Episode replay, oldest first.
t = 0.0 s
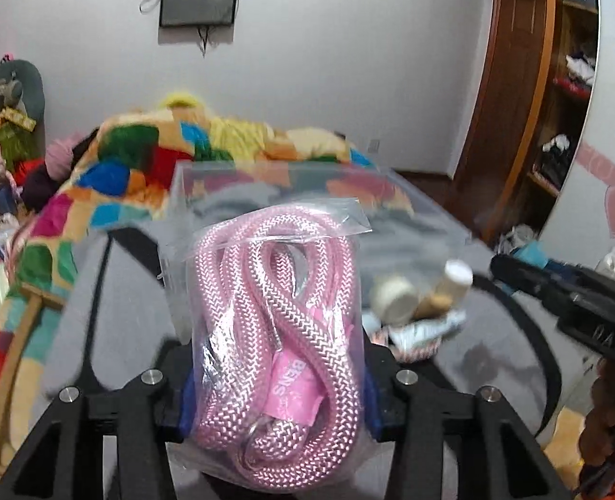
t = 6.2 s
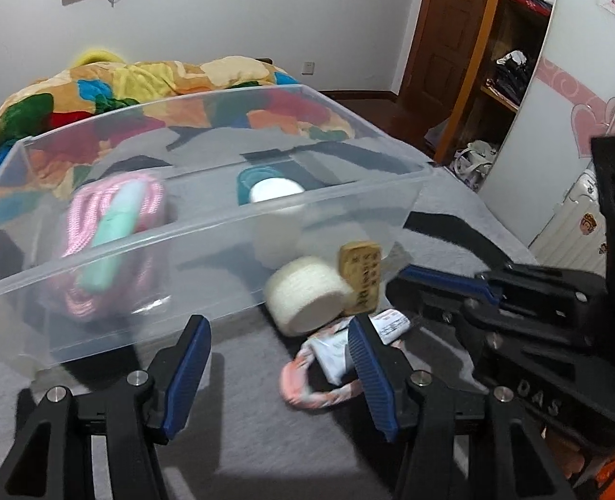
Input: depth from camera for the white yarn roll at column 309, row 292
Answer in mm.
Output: 130
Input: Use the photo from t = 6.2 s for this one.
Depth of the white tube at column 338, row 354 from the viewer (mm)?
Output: 131
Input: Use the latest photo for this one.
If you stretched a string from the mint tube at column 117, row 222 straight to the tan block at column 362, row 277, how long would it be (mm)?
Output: 133
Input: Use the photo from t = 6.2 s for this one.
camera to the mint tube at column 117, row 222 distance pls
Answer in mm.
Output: 126
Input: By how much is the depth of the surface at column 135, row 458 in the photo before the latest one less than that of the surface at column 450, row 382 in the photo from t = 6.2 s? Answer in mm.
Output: 98
